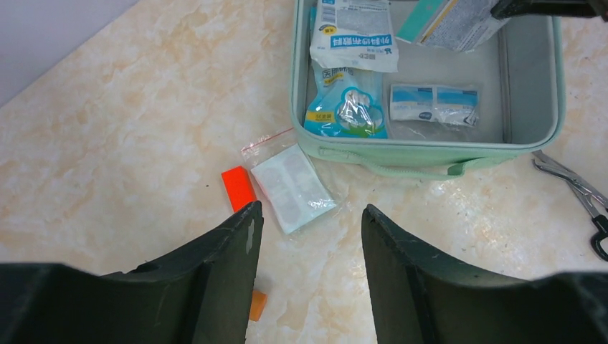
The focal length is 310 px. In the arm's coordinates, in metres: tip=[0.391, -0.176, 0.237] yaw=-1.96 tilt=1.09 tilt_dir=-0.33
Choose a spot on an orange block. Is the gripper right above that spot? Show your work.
Orange block: pixel (237, 182)
Where the gripper would land: (328, 229)
Error right in the image ≈ -0.100 m
Error up in the image ≈ 0.052 m
Image right, in the arm's axes = (cos(yaw), sin(yaw)) = (cos(-1.96), sin(-1.96)) = (-0.379, -0.925)
Image up, in the arm's axes = (-sin(yaw), cos(yaw)) = (0.925, -0.379)
Move = error right * image right + error up * image up = -0.100 * (-0.379, -0.925) + 0.052 * (0.925, -0.379) = (0.086, 0.073) m
New position = tip + move = (0.391, -0.176) + (0.086, 0.073) = (0.477, -0.103) m
Length of the move = sqrt(0.086^2 + 0.073^2) = 0.113 m
Lined up (within 0.02 m)? 0.113 >= 0.02, so no
